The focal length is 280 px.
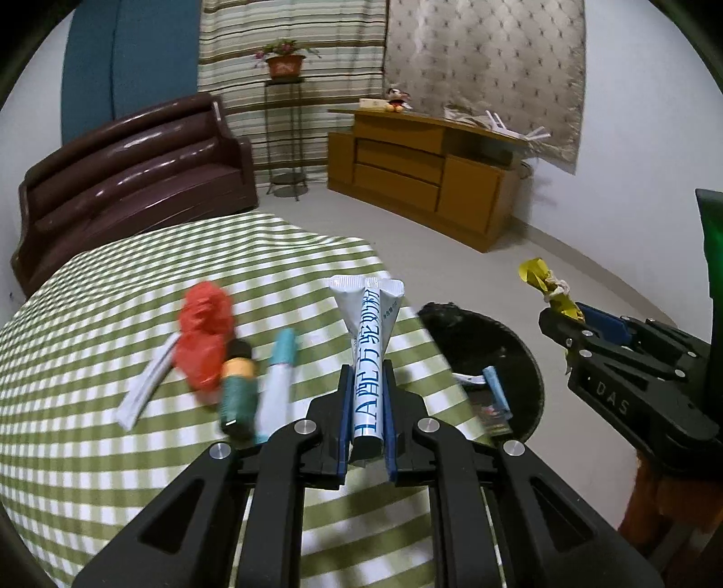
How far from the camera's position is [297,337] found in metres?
0.214

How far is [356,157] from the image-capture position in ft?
5.657

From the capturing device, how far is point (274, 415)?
158 millimetres

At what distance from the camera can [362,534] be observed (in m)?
0.112

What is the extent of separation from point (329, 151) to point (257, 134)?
615 millimetres

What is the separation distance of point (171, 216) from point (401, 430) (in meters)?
1.837

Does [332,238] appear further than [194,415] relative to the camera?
Yes

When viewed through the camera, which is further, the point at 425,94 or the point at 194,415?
the point at 425,94

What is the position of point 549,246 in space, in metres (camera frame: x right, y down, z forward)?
(1.264, -0.403, 1.570)

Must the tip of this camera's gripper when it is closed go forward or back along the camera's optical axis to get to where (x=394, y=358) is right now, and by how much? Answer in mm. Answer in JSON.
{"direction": "forward", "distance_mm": 68}

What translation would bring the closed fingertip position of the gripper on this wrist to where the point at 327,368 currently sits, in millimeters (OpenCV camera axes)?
(-27, 10, 64)

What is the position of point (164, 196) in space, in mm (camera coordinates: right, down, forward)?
(-1220, -656, 1264)

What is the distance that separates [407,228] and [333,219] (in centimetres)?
46.2

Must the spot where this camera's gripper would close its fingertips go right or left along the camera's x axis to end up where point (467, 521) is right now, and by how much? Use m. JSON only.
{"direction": "right", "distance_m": 0.022}

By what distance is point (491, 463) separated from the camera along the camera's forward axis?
0.211ft

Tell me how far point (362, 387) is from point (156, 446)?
0.164 m

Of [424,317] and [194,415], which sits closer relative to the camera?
[194,415]

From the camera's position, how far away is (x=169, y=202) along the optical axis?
4.222 feet

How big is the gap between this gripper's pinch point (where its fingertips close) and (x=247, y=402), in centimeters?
7.7

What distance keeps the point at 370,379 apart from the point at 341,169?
2.063 metres

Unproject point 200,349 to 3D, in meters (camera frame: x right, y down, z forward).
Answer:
(-0.111, 0.030, 0.162)

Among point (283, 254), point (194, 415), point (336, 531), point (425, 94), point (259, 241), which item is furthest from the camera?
point (425, 94)

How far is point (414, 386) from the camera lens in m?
0.182

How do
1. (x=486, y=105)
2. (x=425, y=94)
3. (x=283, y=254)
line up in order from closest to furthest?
(x=283, y=254)
(x=486, y=105)
(x=425, y=94)

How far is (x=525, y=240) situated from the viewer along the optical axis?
1661mm

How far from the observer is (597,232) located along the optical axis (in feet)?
4.174

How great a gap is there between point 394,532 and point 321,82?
247.3 cm
